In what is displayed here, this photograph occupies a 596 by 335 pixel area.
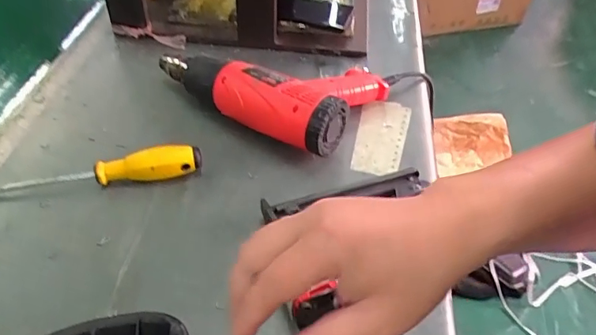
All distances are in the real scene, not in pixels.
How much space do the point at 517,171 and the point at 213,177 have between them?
341mm

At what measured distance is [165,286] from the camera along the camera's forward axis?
1.493 feet

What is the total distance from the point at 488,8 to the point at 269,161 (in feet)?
6.18

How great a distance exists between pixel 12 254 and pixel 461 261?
0.42 m

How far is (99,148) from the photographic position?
58.4cm

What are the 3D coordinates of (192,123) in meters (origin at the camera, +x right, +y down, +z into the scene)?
(-0.135, -0.056, 0.637)

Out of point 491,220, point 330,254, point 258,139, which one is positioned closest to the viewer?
point 330,254

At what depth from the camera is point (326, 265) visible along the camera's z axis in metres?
0.26

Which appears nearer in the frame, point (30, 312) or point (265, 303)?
point (265, 303)

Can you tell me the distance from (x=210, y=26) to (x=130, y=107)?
0.582ft

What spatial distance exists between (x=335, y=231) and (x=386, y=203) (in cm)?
5.2

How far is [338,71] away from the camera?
28.88 inches

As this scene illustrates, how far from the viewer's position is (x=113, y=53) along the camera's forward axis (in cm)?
73.1

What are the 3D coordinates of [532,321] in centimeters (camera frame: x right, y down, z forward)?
(62.7, 41.4, 133.0)

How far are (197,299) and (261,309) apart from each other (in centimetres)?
19.0

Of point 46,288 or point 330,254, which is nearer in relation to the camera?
point 330,254

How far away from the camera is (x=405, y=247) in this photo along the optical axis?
0.27 meters

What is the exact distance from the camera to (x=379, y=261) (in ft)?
0.87

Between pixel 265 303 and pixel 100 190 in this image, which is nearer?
pixel 265 303

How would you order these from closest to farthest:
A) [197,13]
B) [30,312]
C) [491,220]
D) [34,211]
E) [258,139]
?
[491,220] → [30,312] → [34,211] → [258,139] → [197,13]

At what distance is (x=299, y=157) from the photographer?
0.58m

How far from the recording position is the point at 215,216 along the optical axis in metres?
0.52

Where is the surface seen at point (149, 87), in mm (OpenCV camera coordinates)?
(-208, -112, 694)
